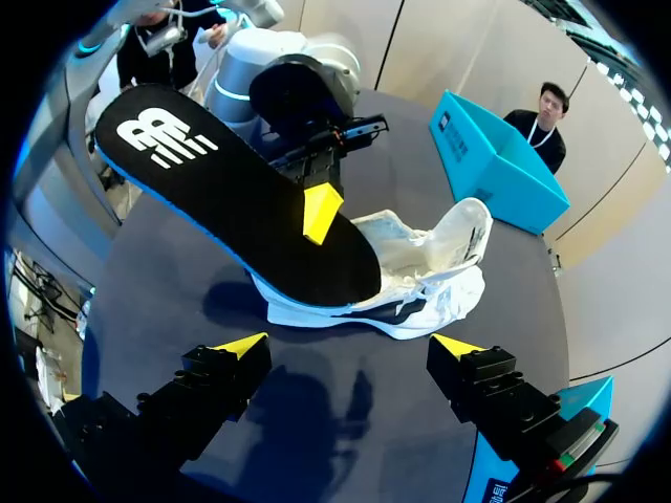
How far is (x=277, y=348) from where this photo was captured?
0.742 feet

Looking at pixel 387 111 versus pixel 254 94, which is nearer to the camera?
pixel 254 94

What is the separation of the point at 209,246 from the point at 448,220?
0.980 feet

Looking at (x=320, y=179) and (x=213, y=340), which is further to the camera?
(x=213, y=340)

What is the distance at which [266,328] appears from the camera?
0.234m

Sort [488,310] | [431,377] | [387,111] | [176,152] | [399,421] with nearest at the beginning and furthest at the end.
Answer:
[176,152] < [399,421] < [431,377] < [488,310] < [387,111]

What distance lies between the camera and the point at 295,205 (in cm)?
14.0

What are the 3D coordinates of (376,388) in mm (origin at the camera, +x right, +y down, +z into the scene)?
(31, 152, 224)

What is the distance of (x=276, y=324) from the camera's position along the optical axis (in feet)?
0.786

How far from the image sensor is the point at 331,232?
0.172 m

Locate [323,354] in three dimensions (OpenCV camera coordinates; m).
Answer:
(-0.031, 0.111, 0.233)

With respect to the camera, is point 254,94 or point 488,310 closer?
point 254,94

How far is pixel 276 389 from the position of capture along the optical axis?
0.667 feet

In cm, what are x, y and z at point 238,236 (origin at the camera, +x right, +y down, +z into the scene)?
(-5.7, -1.1, 10.3)

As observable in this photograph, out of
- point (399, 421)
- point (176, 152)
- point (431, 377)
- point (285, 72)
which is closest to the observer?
point (176, 152)

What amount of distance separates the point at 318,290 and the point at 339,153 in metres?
0.119

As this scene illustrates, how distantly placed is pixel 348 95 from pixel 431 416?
398 mm

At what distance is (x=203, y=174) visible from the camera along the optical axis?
0.088 meters

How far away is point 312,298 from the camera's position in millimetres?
142

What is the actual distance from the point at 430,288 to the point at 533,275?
0.369 meters

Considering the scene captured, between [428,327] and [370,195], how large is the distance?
0.234m

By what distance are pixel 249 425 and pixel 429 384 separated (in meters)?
0.223

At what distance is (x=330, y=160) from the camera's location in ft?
0.525
